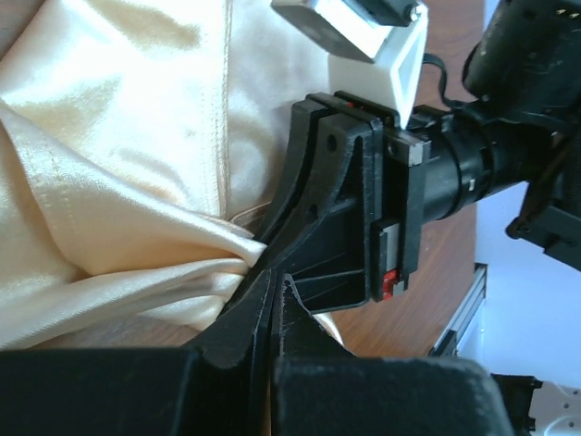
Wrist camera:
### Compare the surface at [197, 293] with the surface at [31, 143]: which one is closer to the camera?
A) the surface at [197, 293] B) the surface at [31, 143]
B) the surface at [31, 143]

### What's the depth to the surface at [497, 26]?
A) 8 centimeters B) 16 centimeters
B) 16 centimeters

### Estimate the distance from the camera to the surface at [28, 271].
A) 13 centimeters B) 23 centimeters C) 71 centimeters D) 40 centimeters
A) 13 centimeters

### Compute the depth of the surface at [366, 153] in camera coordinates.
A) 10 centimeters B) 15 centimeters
B) 15 centimeters

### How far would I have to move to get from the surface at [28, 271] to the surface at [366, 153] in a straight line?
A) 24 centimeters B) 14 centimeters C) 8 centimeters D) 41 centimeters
B) 14 centimeters

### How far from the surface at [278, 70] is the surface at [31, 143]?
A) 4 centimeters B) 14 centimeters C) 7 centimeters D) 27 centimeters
B) 14 centimeters

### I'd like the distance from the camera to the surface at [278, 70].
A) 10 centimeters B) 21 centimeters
B) 21 centimeters

